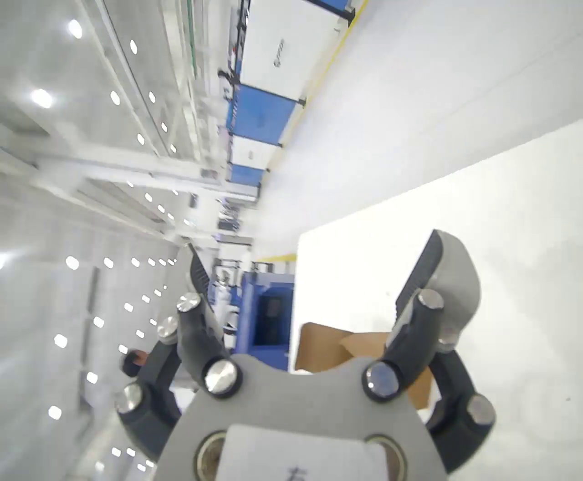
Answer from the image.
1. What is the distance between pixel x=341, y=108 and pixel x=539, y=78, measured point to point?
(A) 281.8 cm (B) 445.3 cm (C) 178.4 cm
C
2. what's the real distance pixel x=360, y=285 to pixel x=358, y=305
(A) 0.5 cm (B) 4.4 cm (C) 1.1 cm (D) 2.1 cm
B
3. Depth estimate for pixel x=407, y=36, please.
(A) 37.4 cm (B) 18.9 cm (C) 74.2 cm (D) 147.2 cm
D
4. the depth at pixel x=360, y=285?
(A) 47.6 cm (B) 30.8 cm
A
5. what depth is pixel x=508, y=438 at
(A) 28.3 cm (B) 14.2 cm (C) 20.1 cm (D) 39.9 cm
C
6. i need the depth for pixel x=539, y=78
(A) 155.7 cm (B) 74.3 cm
B
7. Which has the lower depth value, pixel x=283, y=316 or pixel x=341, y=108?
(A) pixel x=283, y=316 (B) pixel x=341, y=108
A
